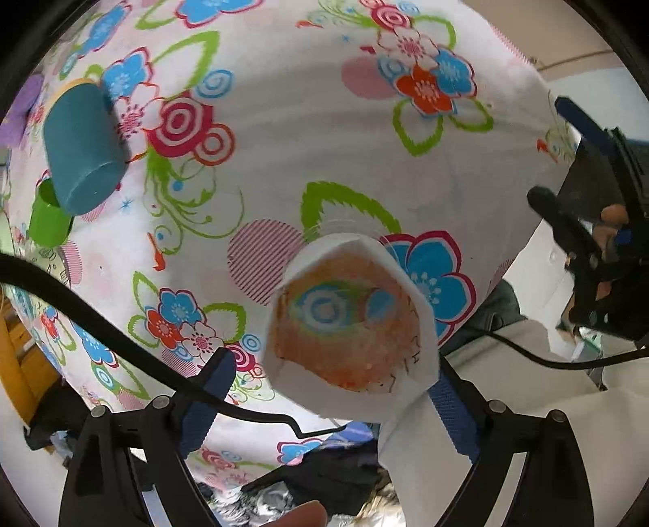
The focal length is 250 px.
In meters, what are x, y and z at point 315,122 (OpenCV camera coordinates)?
(-0.007, -0.096, 0.127)

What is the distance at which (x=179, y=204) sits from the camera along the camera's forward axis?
0.471 feet

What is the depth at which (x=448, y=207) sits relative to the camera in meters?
0.145

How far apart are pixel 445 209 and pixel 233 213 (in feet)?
0.450

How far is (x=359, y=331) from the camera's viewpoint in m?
0.177

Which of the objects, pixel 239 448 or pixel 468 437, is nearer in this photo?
pixel 468 437

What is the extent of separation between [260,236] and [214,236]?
33 millimetres

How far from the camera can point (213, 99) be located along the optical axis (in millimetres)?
118

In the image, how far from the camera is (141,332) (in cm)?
18.4

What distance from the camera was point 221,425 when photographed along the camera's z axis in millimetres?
226

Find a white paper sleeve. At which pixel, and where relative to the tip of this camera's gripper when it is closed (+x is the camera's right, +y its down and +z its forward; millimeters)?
(349, 320), offset (16, -8, 44)

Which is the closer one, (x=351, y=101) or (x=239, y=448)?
(x=351, y=101)

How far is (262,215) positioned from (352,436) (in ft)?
2.461

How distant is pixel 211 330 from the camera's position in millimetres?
180

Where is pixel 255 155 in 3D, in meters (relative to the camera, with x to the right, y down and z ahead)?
(-0.043, -0.078, 0.134)

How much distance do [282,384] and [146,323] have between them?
171 mm

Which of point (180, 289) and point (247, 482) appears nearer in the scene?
point (180, 289)

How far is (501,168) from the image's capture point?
132mm
